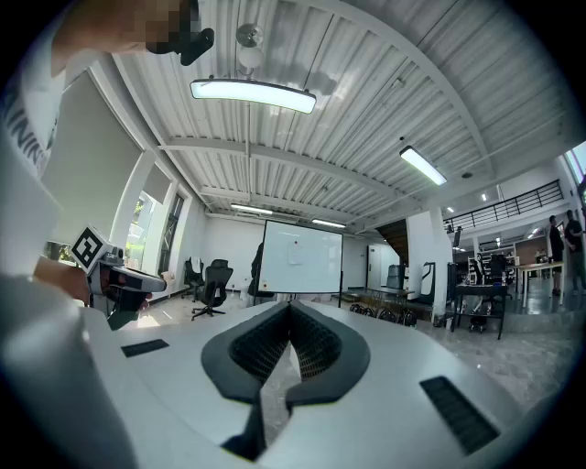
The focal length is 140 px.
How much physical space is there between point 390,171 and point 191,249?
5.315 metres

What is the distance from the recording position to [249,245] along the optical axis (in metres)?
4.630

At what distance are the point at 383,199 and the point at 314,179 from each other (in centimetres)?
195.2

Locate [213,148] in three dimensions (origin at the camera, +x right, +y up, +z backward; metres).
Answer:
(-1.206, 1.289, -1.813)

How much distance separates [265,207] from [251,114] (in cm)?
314.2

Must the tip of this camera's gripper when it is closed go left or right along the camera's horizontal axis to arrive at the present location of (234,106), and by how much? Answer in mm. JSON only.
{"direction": "left", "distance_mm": 693}

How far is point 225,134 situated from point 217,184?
173.5cm

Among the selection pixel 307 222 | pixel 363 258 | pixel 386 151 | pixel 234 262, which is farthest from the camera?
pixel 363 258

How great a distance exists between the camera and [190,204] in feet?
10.709

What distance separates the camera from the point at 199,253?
411.6cm

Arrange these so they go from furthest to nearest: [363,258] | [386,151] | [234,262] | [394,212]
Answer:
[363,258] → [234,262] → [394,212] → [386,151]

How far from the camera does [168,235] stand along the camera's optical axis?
2.843 metres

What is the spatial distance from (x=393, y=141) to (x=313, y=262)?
6.901 feet

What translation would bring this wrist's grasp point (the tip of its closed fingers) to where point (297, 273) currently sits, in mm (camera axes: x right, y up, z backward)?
(84, -496, -1660)

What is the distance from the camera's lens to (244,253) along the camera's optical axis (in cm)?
455.2

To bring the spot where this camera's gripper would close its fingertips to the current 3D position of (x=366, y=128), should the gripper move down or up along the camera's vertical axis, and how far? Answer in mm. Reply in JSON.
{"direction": "up", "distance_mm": 1407}

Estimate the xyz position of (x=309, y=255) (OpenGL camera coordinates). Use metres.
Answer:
(0.257, -0.326, -1.883)

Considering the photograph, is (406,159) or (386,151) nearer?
(406,159)

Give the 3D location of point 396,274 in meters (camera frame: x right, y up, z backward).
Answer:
(3.819, -1.566, -4.240)

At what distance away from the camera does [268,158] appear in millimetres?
2028

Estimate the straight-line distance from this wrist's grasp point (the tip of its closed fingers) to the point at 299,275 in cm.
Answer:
175.2

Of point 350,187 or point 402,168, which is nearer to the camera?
point 402,168

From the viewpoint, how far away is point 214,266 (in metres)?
2.152

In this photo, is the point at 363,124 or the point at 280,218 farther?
the point at 280,218

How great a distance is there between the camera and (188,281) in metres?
3.070

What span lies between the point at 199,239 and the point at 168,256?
4.239 ft

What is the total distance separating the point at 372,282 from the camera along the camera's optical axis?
5272 millimetres
